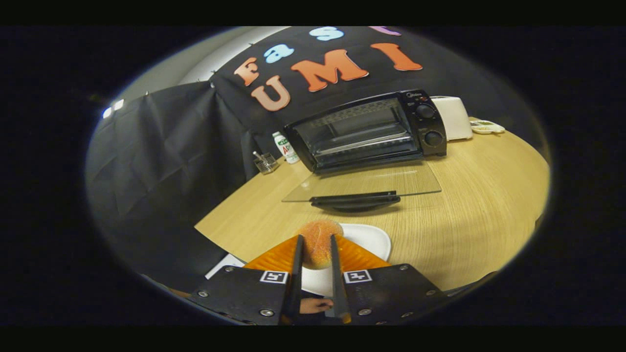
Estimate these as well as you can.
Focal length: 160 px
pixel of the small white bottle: <285, 146>
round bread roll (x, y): <318, 243>
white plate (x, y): <371, 239>
